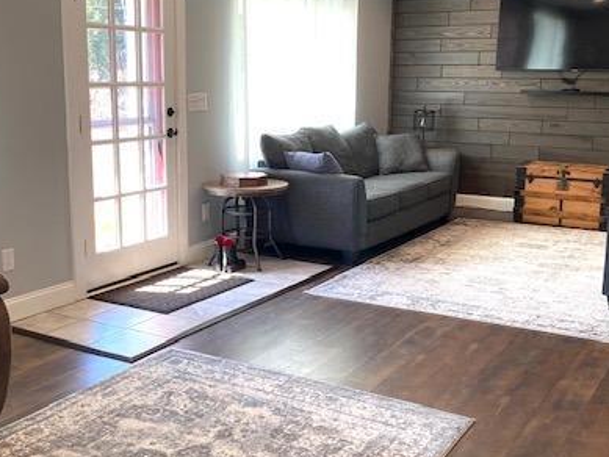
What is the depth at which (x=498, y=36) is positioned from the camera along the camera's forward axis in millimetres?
7626

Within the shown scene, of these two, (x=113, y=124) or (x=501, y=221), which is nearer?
(x=113, y=124)

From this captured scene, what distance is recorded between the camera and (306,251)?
6088 mm

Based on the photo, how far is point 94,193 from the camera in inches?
187

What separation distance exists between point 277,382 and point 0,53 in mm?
2163

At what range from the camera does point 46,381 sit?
350 cm

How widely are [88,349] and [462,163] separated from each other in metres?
5.06

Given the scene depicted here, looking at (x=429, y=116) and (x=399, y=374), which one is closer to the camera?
(x=399, y=374)

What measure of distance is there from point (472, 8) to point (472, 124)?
1093mm

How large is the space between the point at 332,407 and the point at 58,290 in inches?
79.2

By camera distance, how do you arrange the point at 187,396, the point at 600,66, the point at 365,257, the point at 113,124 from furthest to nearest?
the point at 600,66, the point at 365,257, the point at 113,124, the point at 187,396

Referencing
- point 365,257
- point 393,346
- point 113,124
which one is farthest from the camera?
point 365,257

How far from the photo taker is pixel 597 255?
6.17 m

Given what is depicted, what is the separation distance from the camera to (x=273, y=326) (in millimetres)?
4320

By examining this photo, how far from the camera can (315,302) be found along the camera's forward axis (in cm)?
479

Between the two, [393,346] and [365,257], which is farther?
[365,257]

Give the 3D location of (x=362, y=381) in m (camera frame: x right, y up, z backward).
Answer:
(0.25, -0.67, -3.60)

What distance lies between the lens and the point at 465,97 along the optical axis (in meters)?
7.94

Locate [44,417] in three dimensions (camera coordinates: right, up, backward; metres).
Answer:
(-1.01, -0.74, -3.12)

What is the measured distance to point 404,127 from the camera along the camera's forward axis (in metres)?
8.29

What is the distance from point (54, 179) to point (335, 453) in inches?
94.3

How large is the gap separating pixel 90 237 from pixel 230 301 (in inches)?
36.2

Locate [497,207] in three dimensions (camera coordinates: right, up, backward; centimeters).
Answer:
(184, 20, -793)
